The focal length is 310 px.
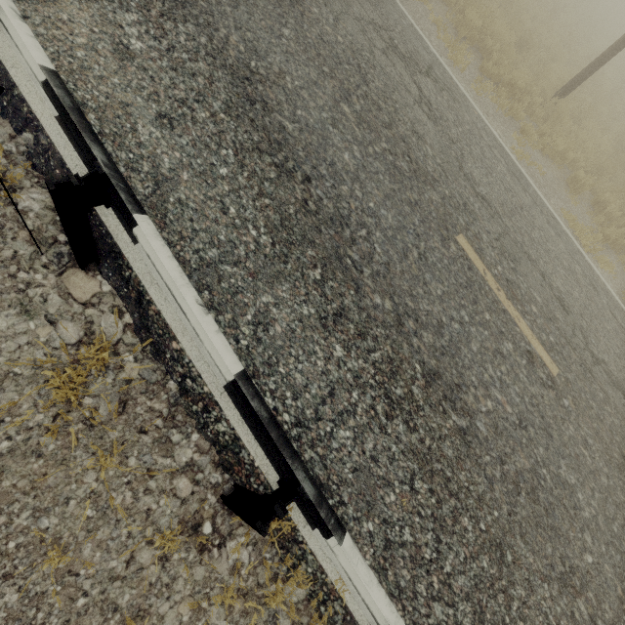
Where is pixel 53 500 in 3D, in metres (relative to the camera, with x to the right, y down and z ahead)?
(-1.54, 1.12, 1.86)

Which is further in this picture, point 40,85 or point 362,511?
point 362,511

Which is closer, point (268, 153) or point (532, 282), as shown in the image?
point (268, 153)

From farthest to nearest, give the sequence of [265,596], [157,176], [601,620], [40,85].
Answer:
[601,620]
[157,176]
[265,596]
[40,85]

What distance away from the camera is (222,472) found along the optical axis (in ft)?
7.44

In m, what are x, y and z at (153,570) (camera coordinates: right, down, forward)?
(-0.99, 1.60, 1.94)

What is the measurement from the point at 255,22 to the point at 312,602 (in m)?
5.99

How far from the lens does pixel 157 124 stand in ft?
9.36

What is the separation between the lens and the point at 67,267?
2301 millimetres

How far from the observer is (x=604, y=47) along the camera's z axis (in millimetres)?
17062

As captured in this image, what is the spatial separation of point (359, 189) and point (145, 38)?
2.63m

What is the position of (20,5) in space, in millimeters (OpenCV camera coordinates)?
(-2525, -2661, 2707)

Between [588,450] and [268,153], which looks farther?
[588,450]

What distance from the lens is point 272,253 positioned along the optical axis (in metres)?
2.89

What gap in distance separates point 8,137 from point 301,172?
95.9 inches

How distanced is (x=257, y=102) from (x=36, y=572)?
4.25 m

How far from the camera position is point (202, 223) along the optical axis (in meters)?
2.71

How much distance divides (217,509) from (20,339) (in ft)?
5.68

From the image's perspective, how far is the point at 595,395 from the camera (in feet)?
14.3

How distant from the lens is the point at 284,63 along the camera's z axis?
3900mm

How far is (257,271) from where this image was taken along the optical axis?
2.77 metres

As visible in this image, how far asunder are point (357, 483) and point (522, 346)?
2.92 m

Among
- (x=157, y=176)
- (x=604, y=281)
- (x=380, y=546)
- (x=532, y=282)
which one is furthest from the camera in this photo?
(x=604, y=281)
